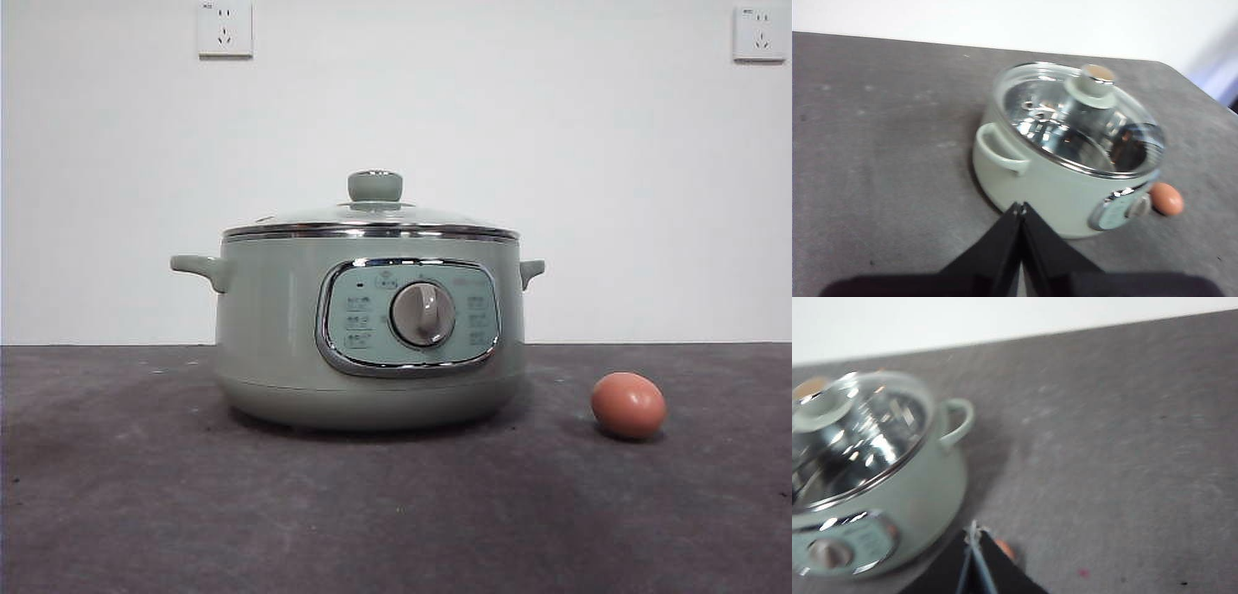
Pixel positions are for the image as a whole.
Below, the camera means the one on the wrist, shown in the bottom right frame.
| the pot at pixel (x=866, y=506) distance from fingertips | 24.5 cm. |
